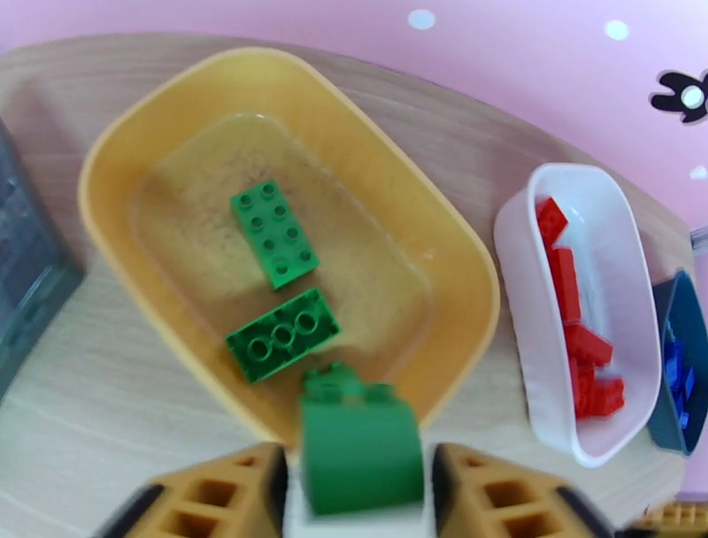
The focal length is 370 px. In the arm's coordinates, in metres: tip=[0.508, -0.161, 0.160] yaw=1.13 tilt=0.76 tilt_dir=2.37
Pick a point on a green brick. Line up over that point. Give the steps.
Green brick: pixel (281, 247)
Where the gripper would land: (365, 459)
Error right in the image ≈ -0.012 m
Error up in the image ≈ 0.095 m
Image right, in the arm's axes = (cos(yaw), sin(yaw)) = (cos(1.13), sin(1.13)) = (0.427, 0.904)
Image up, in the arm's axes = (-sin(yaw), cos(yaw)) = (-0.904, 0.427)
Move = error right * image right + error up * image up = -0.012 * (0.427, 0.904) + 0.095 * (-0.904, 0.427) = (-0.091, 0.030) m
Target = tip + move = (0.508, -0.161) + (-0.091, 0.030) = (0.417, -0.131) m
Distance to move = sqrt((-0.091)^2 + 0.030^2) = 0.096 m
Lined up to begin with (within 0.02 m)? 0.096 >= 0.02, so no
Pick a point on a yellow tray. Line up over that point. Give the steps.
Yellow tray: pixel (406, 279)
Where the gripper would land: (365, 459)
Error right in the image ≈ 0.078 m
Error up in the image ≈ 0.085 m
Image right, in the arm's axes = (cos(yaw), sin(yaw)) = (cos(1.13), sin(1.13)) = (0.427, 0.904)
Image up, in the arm's axes = (-sin(yaw), cos(yaw)) = (-0.904, 0.427)
Move = error right * image right + error up * image up = 0.078 * (0.427, 0.904) + 0.085 * (-0.904, 0.427) = (-0.044, 0.107) m
Target = tip + move = (0.508, -0.161) + (-0.044, 0.107) = (0.464, -0.054) m
Distance to move = sqrt((-0.044)^2 + 0.107^2) = 0.116 m
Lined up to begin with (within 0.02 m)? 0.116 >= 0.02, so no
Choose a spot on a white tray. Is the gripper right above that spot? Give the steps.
White tray: pixel (601, 234)
Where the gripper would land: (365, 459)
Error right in the image ≈ 0.297 m
Error up in the image ≈ 0.142 m
Image right, in the arm's axes = (cos(yaw), sin(yaw)) = (cos(1.13), sin(1.13)) = (0.427, 0.904)
Image up, in the arm's axes = (-sin(yaw), cos(yaw)) = (-0.904, 0.427)
Move = error right * image right + error up * image up = 0.297 * (0.427, 0.904) + 0.142 * (-0.904, 0.427) = (-0.002, 0.329) m
Target = tip + move = (0.508, -0.161) + (-0.002, 0.329) = (0.506, 0.168) m
Distance to move = sqrt((-0.002)^2 + 0.329^2) = 0.329 m
Lined up (within 0.02 m)? 0.329 >= 0.02, so no
